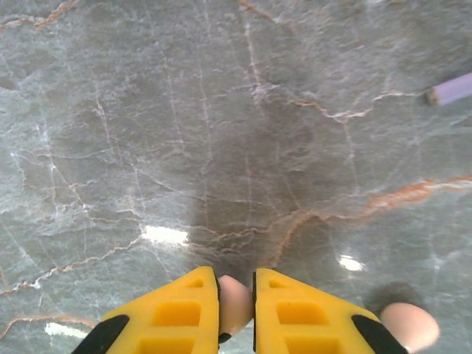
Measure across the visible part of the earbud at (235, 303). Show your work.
True size ~ 1.7 cm
Edges: (235, 279), (235, 333)
Apparent size = 333 - 279 = 54 px
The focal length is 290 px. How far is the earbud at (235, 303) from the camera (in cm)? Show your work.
Distance from the camera = focal length * true size / apparent size = 290 * 1.7 / 54 = 9.1 cm
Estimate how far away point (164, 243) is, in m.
0.10
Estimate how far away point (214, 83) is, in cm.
8.6
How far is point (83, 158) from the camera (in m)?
0.10
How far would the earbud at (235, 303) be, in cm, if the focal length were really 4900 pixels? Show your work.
Distance from the camera = focal length * true size / apparent size = 4900 * 1.7 / 54 = 154.3 cm
